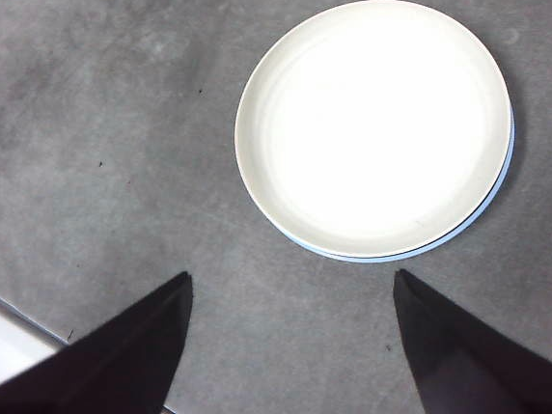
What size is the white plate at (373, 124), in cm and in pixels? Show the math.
Actual size ≈ 20.8 cm
Edge pixels: (245, 184), (500, 75)
Size in the image = √((500 − 245)² + (184 − 75)²) = 277 px
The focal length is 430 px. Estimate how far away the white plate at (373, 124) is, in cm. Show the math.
Distance = focal length × actual size / size in the image = 430 × 20.8 / 277 = 32.3 cm
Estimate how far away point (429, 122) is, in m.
0.340
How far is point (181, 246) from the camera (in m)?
0.372
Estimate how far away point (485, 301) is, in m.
0.292
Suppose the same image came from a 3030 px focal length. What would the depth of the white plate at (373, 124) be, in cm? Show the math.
Distance = focal length × actual size / size in the image = 3030 × 20.8 / 277 = 227.5 cm
